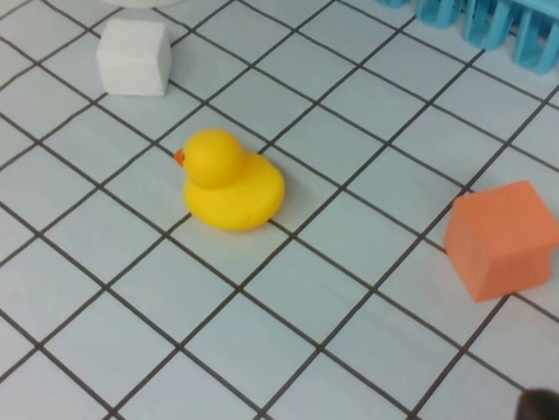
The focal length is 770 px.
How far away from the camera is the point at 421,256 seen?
37.3 cm

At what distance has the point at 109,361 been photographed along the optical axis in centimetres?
33.7

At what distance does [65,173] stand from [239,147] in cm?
10.0

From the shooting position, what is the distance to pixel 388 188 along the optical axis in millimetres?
400

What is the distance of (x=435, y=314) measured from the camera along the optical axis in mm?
354

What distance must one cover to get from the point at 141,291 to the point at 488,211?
0.161 m

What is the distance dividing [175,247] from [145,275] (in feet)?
0.069

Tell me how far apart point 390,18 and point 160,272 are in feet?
0.736

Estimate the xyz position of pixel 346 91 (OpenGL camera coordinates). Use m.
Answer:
(0.038, 0.067, -0.443)

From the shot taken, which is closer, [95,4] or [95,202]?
[95,202]

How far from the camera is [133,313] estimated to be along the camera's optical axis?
13.79 inches

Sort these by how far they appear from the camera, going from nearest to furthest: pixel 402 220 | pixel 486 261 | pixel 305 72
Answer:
pixel 486 261, pixel 402 220, pixel 305 72

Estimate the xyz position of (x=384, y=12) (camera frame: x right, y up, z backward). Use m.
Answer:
(0.064, 0.122, -0.484)

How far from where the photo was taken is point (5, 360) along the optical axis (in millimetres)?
337

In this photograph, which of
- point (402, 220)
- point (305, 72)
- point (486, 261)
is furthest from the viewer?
point (305, 72)

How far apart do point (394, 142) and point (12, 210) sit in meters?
0.203

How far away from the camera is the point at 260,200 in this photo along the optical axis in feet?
1.210

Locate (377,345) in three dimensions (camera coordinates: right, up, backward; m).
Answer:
(0.044, -0.060, -0.343)

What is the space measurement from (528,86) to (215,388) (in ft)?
0.823

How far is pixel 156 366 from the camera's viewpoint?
33.5 cm

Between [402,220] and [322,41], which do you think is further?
[322,41]

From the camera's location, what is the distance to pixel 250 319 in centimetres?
35.0

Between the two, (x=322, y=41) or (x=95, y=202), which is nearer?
(x=95, y=202)
